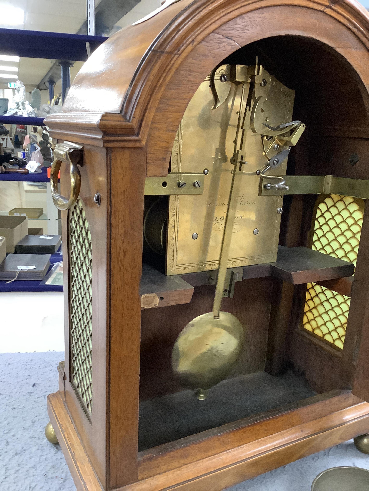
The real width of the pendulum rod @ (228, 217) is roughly 0.6 centimetres.
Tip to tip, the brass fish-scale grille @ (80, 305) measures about 15.9 centimetres.
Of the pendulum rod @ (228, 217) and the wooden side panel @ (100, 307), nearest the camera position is the wooden side panel.
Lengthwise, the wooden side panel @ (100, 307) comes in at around 22.6 centimetres.
